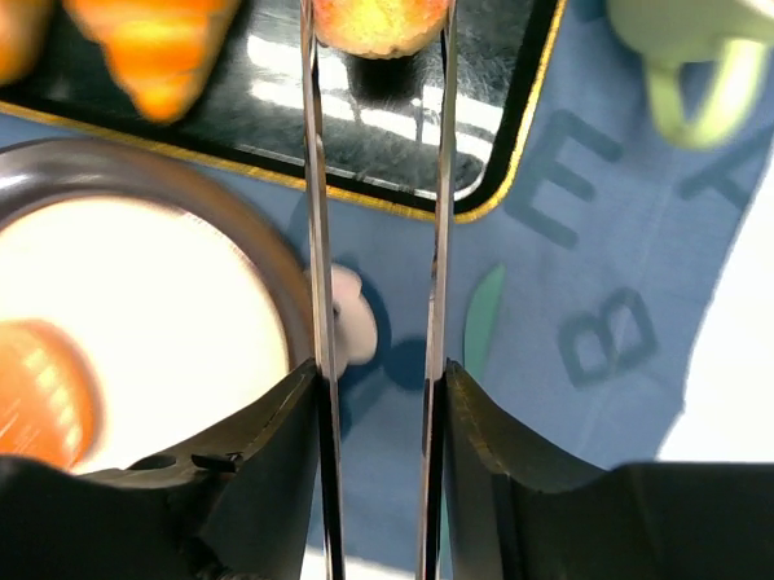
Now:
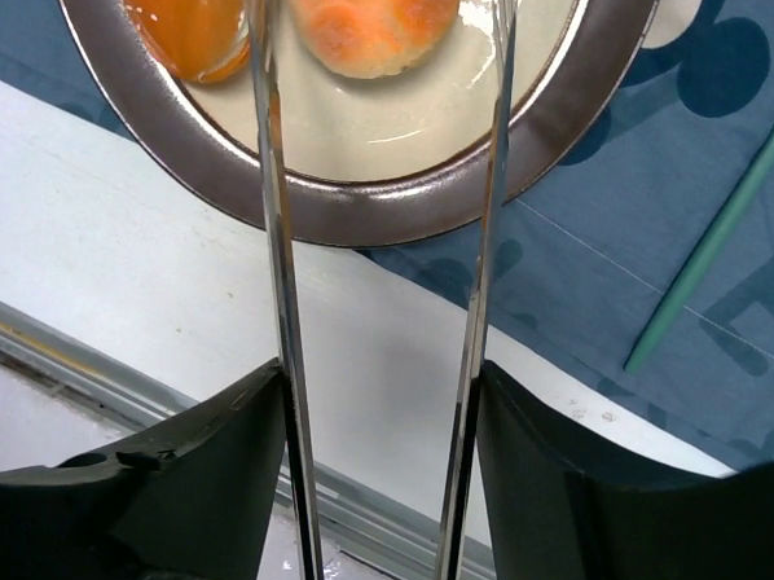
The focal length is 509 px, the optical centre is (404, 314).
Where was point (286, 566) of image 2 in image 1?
out of view
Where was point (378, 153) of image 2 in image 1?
hidden
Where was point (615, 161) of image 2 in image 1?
[365, 434]
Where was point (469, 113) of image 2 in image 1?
hidden
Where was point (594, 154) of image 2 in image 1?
[349, 433]
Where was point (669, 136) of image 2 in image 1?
[395, 410]
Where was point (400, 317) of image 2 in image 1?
hidden
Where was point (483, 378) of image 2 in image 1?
on the gripper
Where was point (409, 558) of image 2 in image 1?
out of view
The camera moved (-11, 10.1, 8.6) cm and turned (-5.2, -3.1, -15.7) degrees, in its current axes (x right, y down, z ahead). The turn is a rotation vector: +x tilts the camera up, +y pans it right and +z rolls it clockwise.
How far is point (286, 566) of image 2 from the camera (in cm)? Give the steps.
Match in image 1: out of view, so can't triangulate
Depth by eye ≈ 31.3 cm
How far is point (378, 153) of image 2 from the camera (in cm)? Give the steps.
Match in image 1: hidden, so can't triangulate
Depth by eye ≈ 21.5 cm
